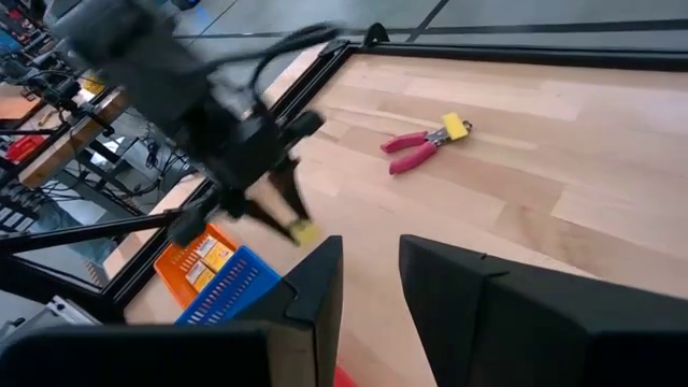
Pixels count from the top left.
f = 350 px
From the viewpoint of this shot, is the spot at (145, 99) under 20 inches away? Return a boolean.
True
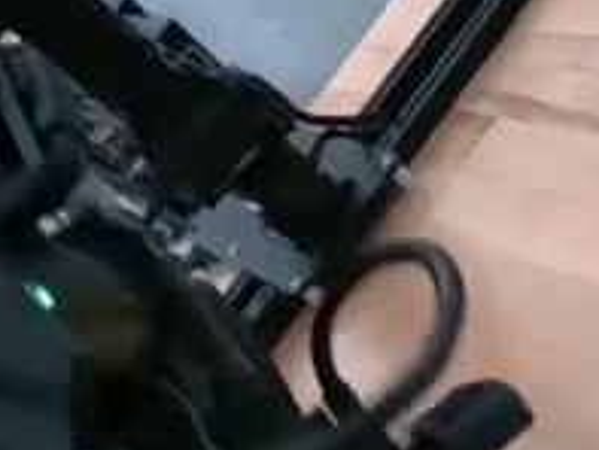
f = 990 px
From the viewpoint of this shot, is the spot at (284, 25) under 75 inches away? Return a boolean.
False
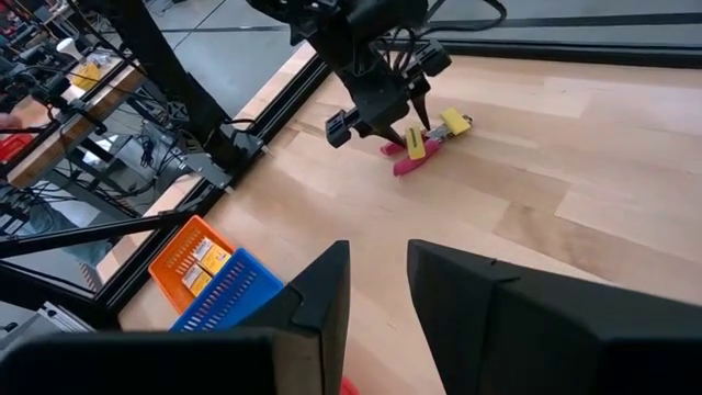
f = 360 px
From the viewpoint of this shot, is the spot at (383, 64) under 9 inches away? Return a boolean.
False
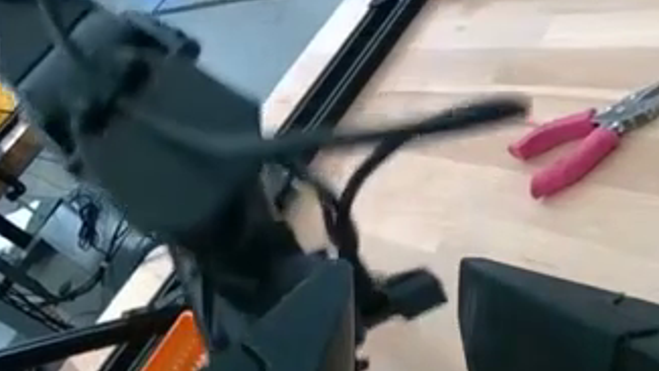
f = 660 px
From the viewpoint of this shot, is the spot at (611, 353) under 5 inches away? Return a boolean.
True
